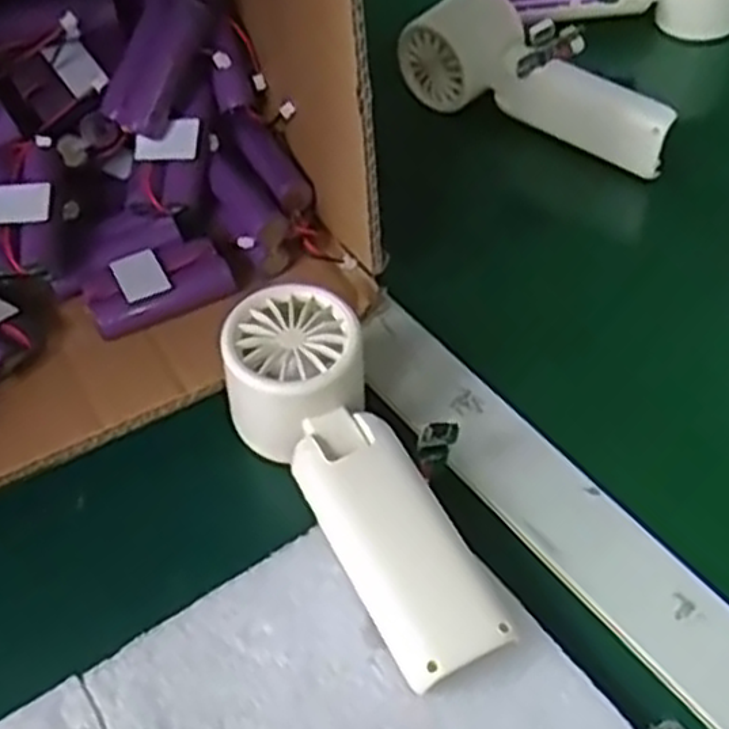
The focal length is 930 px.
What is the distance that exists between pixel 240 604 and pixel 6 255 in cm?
19.8

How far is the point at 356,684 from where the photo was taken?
0.314 metres

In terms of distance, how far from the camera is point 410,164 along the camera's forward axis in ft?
1.896

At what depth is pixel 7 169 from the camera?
0.441m

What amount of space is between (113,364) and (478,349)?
0.812ft

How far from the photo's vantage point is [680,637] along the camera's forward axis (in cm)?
33.1

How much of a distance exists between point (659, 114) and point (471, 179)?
11.9 centimetres

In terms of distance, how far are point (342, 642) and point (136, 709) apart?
0.073 metres

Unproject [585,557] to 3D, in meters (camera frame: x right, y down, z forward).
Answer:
(0.086, 0.075, 0.357)

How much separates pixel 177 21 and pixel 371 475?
0.231m

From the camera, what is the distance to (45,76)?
1.492 feet

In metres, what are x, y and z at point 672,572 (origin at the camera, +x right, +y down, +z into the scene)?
(0.117, 0.079, 0.345)

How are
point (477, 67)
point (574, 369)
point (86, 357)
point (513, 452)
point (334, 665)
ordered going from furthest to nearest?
point (574, 369) → point (477, 67) → point (86, 357) → point (513, 452) → point (334, 665)

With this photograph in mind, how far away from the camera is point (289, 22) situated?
0.428 metres

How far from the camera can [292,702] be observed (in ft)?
1.020

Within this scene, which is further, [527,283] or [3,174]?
[527,283]

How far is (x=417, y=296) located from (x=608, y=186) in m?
0.136

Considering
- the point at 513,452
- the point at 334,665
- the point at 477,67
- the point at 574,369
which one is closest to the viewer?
the point at 334,665

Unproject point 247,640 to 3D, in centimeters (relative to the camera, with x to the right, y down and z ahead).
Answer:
(-4.1, 9.8, 32.5)

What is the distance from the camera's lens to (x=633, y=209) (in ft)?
1.731

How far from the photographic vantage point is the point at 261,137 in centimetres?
47.6

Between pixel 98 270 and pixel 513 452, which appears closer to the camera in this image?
pixel 513 452

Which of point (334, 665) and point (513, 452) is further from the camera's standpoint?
point (513, 452)
